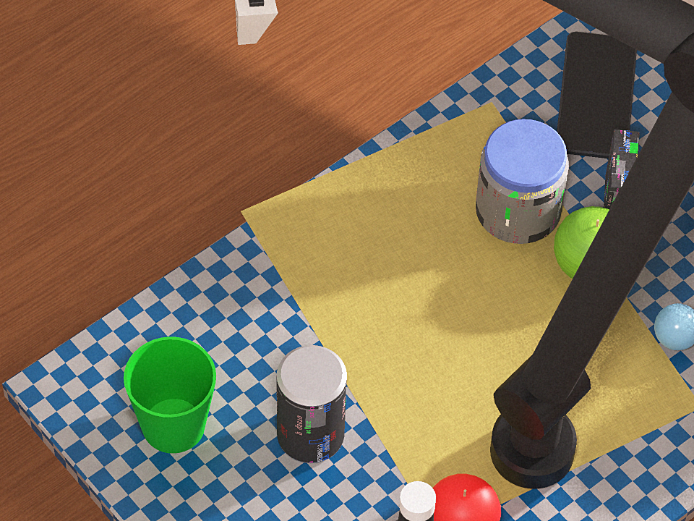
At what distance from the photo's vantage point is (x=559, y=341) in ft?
7.73

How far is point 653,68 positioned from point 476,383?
43.7 centimetres

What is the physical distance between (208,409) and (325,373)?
0.419 feet

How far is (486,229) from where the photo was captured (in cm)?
273.2

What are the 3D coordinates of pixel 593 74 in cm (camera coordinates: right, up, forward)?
(26.2, 19.7, 283.9)

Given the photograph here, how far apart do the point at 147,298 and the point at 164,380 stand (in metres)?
0.12

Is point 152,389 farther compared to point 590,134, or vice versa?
point 590,134

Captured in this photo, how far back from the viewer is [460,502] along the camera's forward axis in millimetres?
2501

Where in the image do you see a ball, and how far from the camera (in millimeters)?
(675, 326), 2635 millimeters

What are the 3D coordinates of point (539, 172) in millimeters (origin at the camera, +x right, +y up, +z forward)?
(191, 87, 2651)

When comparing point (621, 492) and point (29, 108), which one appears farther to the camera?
point (29, 108)

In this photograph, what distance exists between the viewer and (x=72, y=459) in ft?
8.50

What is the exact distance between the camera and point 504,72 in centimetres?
284.9

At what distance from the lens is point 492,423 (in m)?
2.62

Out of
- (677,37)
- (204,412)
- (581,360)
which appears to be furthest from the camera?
(204,412)

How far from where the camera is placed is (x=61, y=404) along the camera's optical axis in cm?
262.4

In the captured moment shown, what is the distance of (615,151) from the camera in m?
2.70

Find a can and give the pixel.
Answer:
(311, 404)

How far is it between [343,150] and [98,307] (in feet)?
1.36
